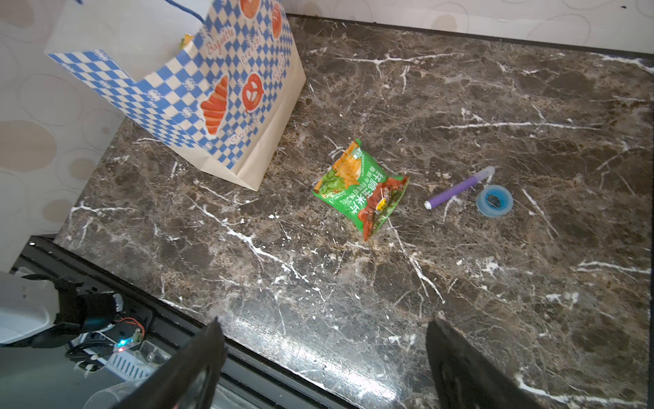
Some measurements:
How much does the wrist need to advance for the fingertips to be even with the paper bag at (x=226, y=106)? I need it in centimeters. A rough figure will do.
27 cm
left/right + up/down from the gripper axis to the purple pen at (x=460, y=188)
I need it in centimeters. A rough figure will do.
Right: 23 cm and down: 7 cm
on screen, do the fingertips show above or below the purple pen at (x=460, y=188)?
Below
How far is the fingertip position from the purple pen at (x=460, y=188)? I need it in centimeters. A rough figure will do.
39 cm
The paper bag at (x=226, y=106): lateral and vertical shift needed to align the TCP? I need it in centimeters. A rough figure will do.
Left: 14 cm and up: 6 cm
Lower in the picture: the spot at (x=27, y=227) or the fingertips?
The fingertips
